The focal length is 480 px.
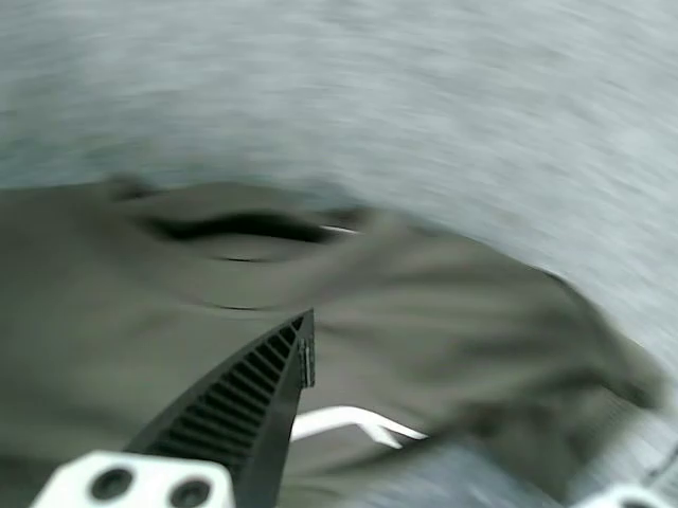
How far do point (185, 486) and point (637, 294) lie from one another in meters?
0.21

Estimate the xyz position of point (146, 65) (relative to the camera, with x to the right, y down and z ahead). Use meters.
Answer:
(-0.074, -0.074, 0.194)

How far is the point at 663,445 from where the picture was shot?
220 millimetres

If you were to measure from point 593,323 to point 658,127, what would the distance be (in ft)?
0.30

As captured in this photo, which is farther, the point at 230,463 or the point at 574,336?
the point at 574,336

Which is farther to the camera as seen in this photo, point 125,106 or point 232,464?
point 125,106

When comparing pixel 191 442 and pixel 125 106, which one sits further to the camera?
pixel 125 106

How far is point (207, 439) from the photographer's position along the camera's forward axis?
85 millimetres

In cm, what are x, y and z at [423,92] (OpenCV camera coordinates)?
(3.9, -6.7, 20.4)

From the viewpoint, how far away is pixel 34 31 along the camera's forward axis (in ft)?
0.61

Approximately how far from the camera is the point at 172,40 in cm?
19.2

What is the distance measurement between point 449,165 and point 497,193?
0.96 inches

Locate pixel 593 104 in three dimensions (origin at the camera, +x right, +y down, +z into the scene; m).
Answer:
(0.114, -0.063, 0.210)

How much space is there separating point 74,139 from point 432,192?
15.3 cm

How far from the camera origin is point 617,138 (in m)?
0.21

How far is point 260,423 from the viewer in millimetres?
92

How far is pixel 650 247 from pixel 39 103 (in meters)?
0.27

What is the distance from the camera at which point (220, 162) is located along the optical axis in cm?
20.7

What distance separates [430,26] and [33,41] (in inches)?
6.23

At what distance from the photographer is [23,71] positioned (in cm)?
18.9

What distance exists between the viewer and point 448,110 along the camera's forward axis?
0.21 metres
